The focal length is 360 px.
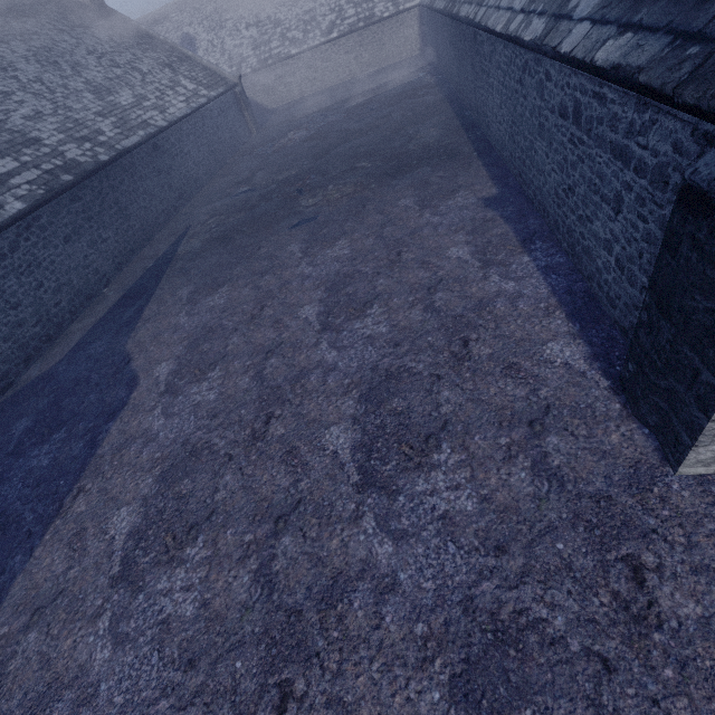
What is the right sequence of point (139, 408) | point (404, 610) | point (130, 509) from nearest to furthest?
point (404, 610), point (130, 509), point (139, 408)

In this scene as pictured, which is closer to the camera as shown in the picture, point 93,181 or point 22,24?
point 93,181

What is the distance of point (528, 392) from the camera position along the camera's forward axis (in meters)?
4.65

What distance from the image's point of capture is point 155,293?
10555mm

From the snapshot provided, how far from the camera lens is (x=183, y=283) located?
10461 millimetres

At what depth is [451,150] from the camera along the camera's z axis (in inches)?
456

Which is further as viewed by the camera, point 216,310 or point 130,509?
point 216,310

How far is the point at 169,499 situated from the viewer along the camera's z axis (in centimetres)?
515

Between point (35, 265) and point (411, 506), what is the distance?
12.2m

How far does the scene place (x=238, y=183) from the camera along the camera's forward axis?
1670cm

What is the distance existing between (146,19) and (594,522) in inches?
1939

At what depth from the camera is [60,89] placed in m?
14.2

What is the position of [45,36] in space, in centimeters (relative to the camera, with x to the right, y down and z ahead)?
(-1419, -1460, 1625)

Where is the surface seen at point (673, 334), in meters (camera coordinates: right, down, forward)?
(2.74, -0.20, 3.11)

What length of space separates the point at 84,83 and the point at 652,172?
21.1 meters

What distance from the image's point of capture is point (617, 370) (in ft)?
14.8

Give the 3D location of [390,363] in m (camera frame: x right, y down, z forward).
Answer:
(0.53, 0.10, 5.75)

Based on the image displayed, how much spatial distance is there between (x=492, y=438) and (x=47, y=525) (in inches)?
264

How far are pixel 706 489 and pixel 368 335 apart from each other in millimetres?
4628

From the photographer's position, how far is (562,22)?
5.09 metres

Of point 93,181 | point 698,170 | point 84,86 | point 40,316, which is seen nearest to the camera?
point 698,170

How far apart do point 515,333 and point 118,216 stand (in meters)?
14.4
